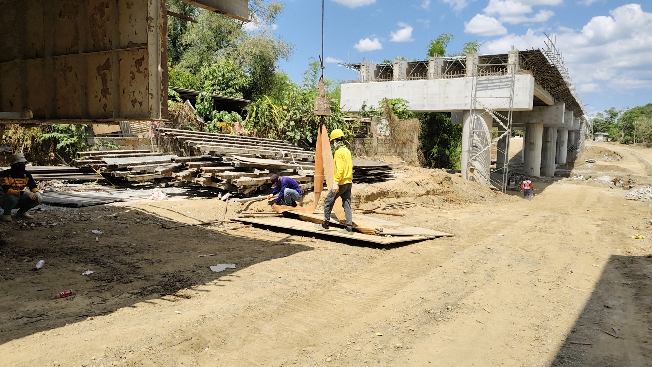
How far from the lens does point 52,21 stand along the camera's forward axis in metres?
6.40

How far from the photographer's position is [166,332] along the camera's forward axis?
396cm

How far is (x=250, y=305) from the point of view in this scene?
4.78 metres

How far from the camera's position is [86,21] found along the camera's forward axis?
19.9 ft

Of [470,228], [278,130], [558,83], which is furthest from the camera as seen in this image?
[558,83]

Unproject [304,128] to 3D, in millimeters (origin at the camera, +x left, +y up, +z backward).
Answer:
(976, 2466, -18594)

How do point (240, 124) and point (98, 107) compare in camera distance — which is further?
point (240, 124)

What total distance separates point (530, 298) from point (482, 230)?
481 cm

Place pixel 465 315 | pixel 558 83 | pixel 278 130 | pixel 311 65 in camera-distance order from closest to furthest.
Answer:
1. pixel 465 315
2. pixel 278 130
3. pixel 558 83
4. pixel 311 65

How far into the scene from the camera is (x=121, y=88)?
18.8 feet

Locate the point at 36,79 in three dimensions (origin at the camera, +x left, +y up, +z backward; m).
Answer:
(4.67, 1.69, -6.64)

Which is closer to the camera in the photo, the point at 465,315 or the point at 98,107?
the point at 465,315

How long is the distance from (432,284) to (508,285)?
1092 millimetres

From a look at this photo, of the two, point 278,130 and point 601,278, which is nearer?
point 601,278

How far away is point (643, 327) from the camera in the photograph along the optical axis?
14.4ft

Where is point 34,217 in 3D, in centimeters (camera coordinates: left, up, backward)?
(570, -66, -803)

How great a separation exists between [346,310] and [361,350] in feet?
3.16

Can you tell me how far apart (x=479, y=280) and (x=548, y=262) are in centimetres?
201

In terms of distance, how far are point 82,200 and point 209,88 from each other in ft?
48.5

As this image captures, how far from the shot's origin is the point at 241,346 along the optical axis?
3.84 meters

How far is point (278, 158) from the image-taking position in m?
13.1

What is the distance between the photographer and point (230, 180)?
1036cm

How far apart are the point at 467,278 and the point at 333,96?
34.3 metres
